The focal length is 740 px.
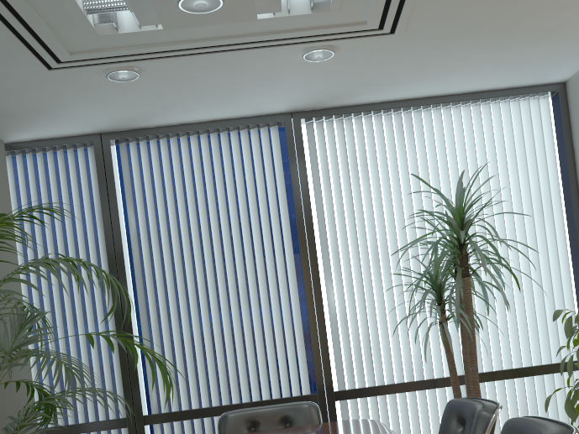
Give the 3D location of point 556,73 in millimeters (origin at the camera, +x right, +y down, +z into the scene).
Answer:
(2077, -1109, 5849)

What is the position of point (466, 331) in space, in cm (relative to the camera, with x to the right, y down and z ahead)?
(123, 79, 505)

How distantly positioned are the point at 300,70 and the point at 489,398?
2984 mm

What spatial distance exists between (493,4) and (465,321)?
7.12 feet

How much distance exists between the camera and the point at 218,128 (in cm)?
610

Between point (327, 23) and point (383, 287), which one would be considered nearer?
point (327, 23)

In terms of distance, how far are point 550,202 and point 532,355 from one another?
49.9 inches

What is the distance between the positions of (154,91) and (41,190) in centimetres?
153

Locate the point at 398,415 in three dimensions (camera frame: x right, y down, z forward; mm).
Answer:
(881, 1595, 5811)

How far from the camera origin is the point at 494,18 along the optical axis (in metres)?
4.63

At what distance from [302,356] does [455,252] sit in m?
1.61

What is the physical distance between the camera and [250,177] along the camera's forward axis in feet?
20.1

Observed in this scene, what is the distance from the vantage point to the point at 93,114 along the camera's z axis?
5607 mm

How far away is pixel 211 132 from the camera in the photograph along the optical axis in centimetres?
617

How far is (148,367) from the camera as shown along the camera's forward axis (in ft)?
19.4

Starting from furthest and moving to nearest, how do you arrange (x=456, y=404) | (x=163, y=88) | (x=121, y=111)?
1. (x=121, y=111)
2. (x=163, y=88)
3. (x=456, y=404)

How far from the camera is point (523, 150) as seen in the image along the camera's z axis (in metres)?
6.13

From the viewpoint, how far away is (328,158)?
6.19 meters

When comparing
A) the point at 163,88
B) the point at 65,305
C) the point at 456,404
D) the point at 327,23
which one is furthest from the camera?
the point at 65,305

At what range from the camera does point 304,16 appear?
4.27 m

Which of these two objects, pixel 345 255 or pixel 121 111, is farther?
pixel 345 255

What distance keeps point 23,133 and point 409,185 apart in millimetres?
3022

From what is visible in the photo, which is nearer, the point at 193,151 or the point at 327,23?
the point at 327,23
